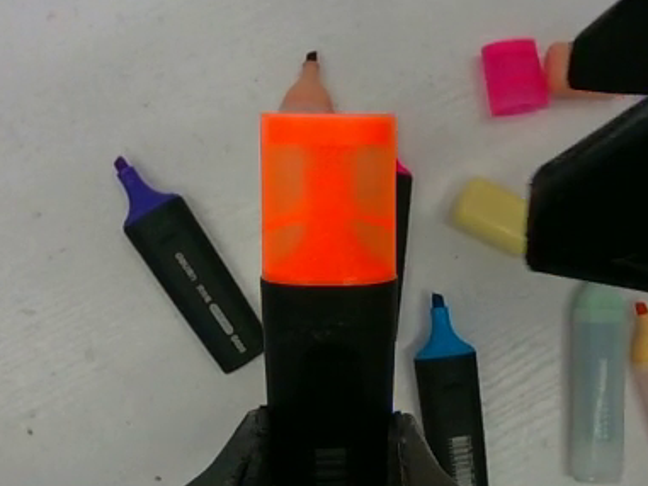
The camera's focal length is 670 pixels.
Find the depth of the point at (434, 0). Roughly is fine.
It's 0.31 m away.
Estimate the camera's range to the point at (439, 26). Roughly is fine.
That's 0.31 m.
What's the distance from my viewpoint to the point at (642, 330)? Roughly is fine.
The point at (642, 330) sits about 0.29 m away.
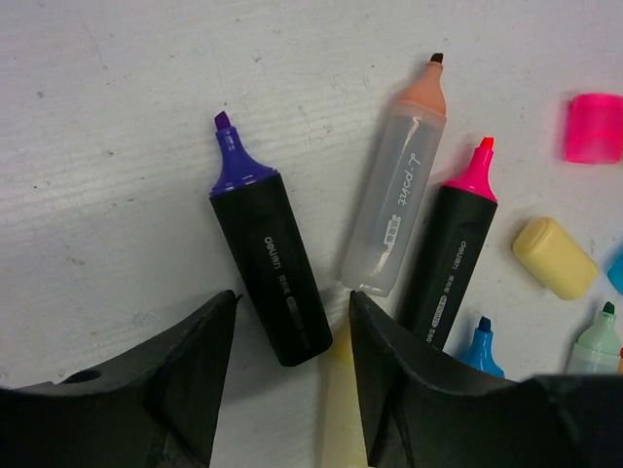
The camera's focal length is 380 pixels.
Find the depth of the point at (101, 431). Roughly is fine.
It's 0.05 m away.
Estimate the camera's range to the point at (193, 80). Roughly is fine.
That's 0.14 m.
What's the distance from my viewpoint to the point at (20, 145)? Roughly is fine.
The point at (20, 145) sits about 0.13 m away.
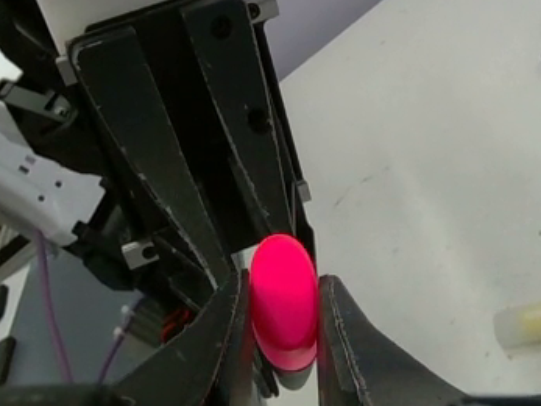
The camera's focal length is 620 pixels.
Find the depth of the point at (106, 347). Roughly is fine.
It's 0.69 m away.
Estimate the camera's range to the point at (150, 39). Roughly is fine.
That's 0.21 m.
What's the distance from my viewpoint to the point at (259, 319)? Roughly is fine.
The point at (259, 319) sits about 0.13 m away.
